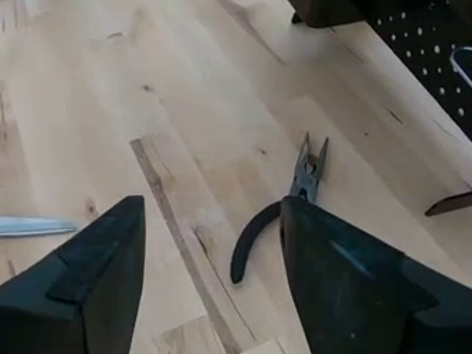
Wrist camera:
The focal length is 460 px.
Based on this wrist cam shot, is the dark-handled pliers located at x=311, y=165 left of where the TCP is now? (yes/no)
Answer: No.
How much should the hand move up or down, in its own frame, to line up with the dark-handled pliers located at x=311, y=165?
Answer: 10.2 centimeters down.
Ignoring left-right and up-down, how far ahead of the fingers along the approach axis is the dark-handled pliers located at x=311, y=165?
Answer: Approx. 24.7 centimeters.
